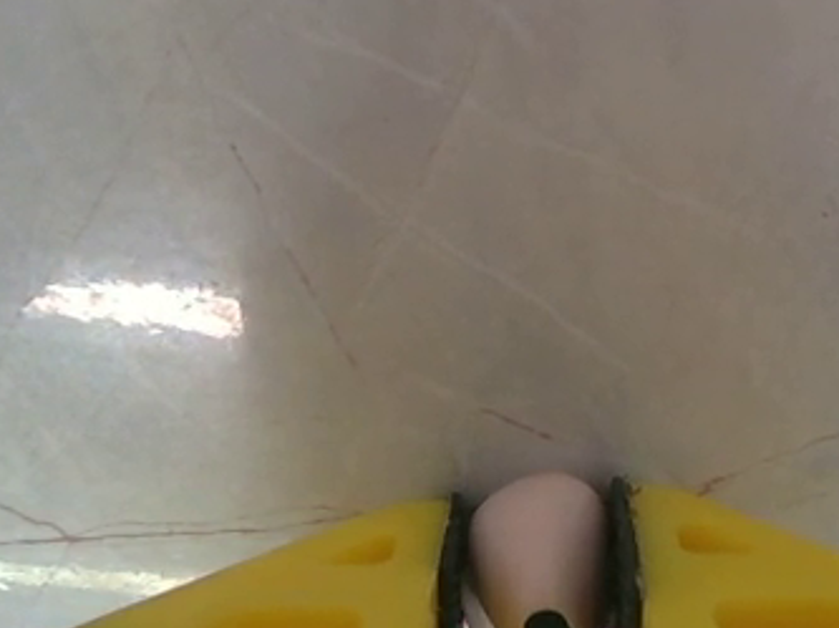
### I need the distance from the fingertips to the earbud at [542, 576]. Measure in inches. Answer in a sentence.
The earbud at [542, 576] is 0.4 inches away.

